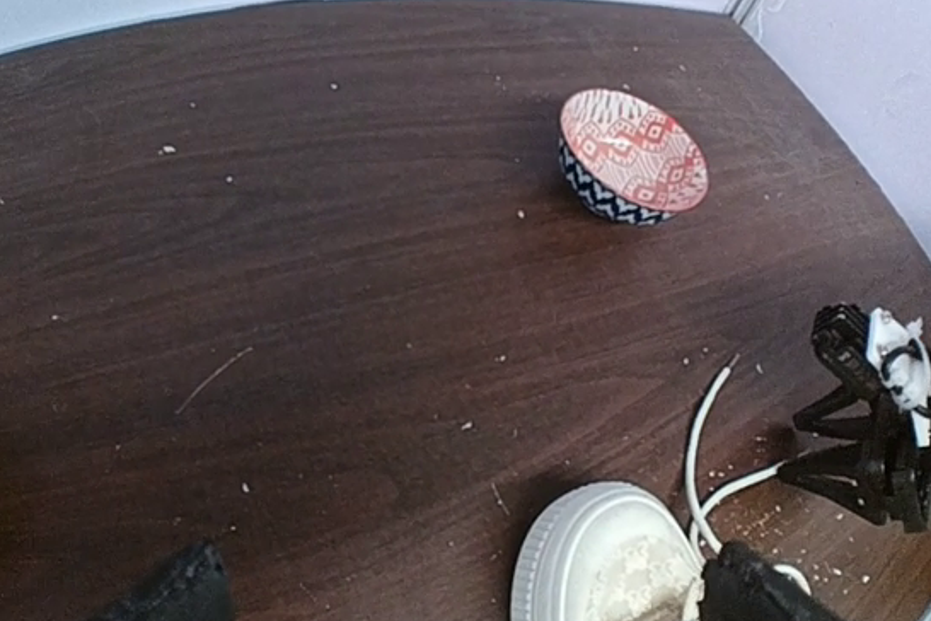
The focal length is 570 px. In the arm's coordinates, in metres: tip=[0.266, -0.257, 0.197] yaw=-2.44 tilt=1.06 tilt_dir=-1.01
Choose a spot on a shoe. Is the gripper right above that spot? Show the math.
Shoe: pixel (607, 570)
Where the gripper would land: (374, 615)
Offset right in the image ~ 0.098 m
Offset up in the image ~ 0.019 m
Image right, in the arm's axes = (cos(yaw), sin(yaw)) = (cos(-2.44), sin(-2.44)) = (-0.764, -0.645)
Image up, in the arm's axes = (-sin(yaw), cos(yaw)) = (0.645, -0.764)
Move = offset right * image right + offset up * image up = 0.098 * (-0.764, -0.645) + 0.019 * (0.645, -0.764) = (-0.063, -0.078) m
Target = tip + move = (0.266, -0.257) + (-0.063, -0.078) = (0.203, -0.335) m
Length of the move = sqrt((-0.063)**2 + (-0.078)**2) = 0.100 m
Lined up (within 0.02 m)? 0.100 >= 0.02, so no
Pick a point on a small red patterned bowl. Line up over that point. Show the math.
Small red patterned bowl: pixel (635, 166)
Where the gripper would land: (374, 615)
Offset right in the image ~ 0.176 m
Offset up in the image ~ 0.318 m
Image right, in the arm's axes = (cos(yaw), sin(yaw)) = (cos(-2.44), sin(-2.44)) = (-0.764, -0.645)
Image up, in the arm's axes = (-sin(yaw), cos(yaw)) = (0.645, -0.764)
Move = offset right * image right + offset up * image up = 0.176 * (-0.764, -0.645) + 0.318 * (0.645, -0.764) = (0.071, -0.356) m
Target = tip + move = (0.266, -0.257) + (0.071, -0.356) = (0.337, -0.613) m
Length of the move = sqrt(0.071**2 + (-0.356)**2) = 0.363 m
Lined up already (within 0.02 m)? 0.363 >= 0.02, so no
